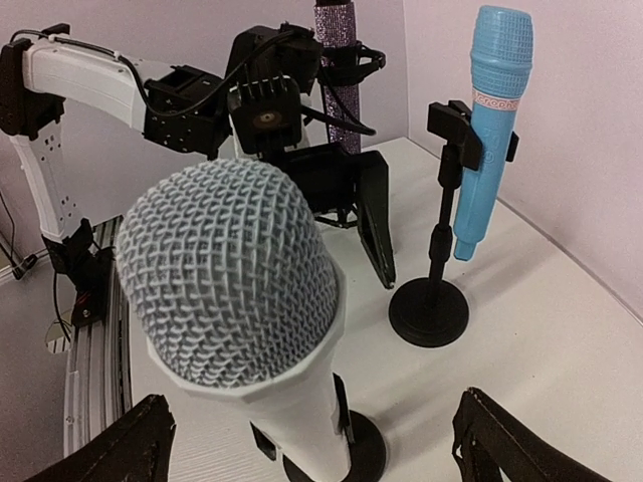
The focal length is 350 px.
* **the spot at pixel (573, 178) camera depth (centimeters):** 45
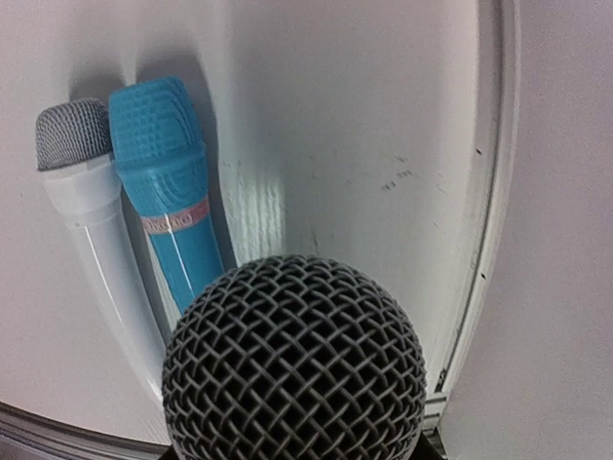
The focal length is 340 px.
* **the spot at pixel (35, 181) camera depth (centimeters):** 18
